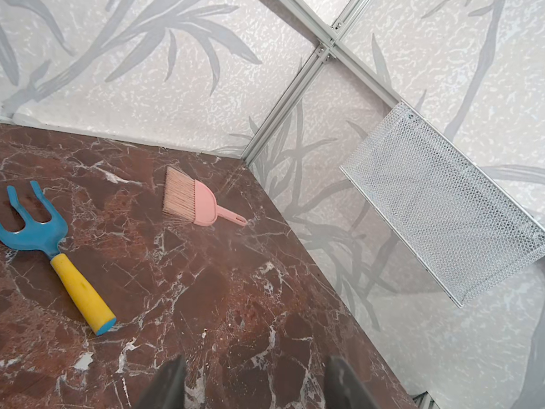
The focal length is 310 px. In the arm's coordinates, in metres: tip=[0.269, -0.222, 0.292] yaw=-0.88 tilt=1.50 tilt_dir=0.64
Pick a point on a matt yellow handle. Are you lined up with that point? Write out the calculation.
Matt yellow handle: at (90, 303)
Spot straight below the gripper: below the picture
Gap right in the picture ~ -0.048 m
Gap up in the picture ~ 0.184 m
Picture right, in the arm's axes = (cos(yaw), sin(yaw)) = (cos(-0.88), sin(-0.88)) = (0.637, -0.771)
Picture up, in the arm's axes = (-sin(yaw), cos(yaw)) = (0.771, 0.637)
Move = gap right * picture right + gap up * picture up = -0.048 * (0.637, -0.771) + 0.184 * (0.771, 0.637) = (0.111, 0.154) m
Goal = tip + move = (0.269, -0.222) + (0.111, 0.154) = (0.380, -0.068) m
Distance to move = sqrt(0.111**2 + 0.154**2) = 0.190 m
Lined up (within 0.02 m)? 0.190 >= 0.02, so no
